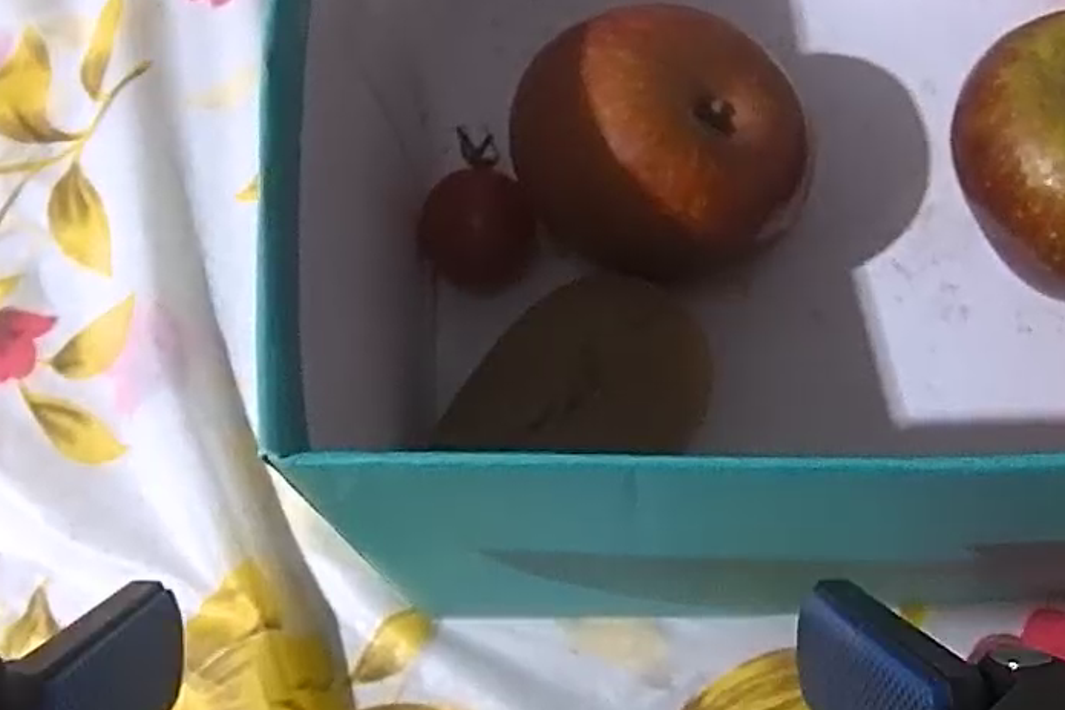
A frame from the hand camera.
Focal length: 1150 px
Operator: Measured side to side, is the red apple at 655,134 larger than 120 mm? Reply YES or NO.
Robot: NO
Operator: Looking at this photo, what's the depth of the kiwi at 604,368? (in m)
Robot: 0.232 m.
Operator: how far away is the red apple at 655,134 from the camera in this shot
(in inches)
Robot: That's 9.1 in.
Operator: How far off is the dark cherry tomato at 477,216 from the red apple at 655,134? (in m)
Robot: 0.052 m
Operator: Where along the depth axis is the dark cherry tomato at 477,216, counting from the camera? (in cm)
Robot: About 26.6 cm.
